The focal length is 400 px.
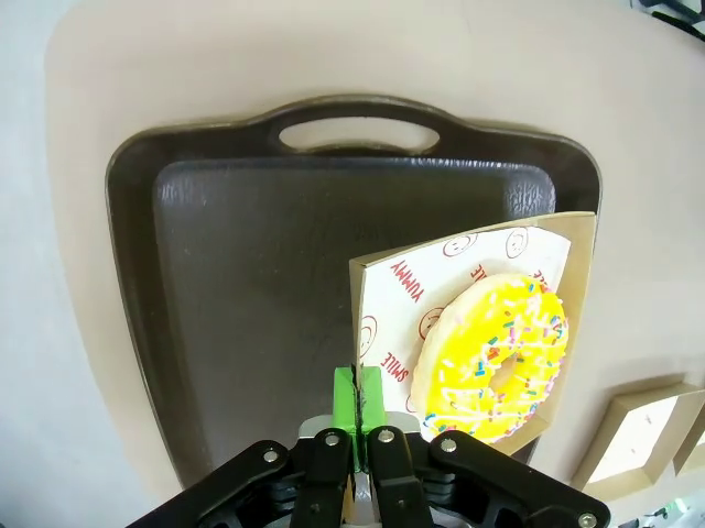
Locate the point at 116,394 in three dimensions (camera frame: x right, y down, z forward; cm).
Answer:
(-19.5, 10.3, 27.9)

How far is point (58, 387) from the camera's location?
279 millimetres

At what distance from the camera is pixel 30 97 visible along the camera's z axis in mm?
195

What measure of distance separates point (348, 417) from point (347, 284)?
137mm

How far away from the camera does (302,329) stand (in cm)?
25.5

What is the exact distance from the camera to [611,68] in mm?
200

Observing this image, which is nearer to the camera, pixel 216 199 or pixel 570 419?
pixel 216 199

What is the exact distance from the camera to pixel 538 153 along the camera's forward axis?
0.679 feet

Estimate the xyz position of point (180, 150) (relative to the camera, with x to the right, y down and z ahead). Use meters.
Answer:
(-0.098, -0.068, 0.206)

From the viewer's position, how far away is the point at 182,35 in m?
0.191

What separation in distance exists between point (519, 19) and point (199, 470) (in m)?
0.415

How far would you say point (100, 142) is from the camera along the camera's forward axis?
0.211 metres

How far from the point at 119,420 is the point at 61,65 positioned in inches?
11.29

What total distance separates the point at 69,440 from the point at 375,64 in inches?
16.72

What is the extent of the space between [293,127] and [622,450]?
43.8 cm

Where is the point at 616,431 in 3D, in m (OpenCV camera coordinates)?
(0.233, 0.143, 0.276)

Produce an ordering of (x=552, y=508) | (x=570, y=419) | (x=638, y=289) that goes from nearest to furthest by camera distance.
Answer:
(x=552, y=508) → (x=638, y=289) → (x=570, y=419)

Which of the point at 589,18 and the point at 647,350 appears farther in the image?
the point at 647,350

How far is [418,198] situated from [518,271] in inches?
3.12

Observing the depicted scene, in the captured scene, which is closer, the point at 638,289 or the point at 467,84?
the point at 467,84

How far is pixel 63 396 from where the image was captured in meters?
0.283

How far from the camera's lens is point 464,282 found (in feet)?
0.534

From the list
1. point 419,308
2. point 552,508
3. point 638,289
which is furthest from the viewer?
point 638,289
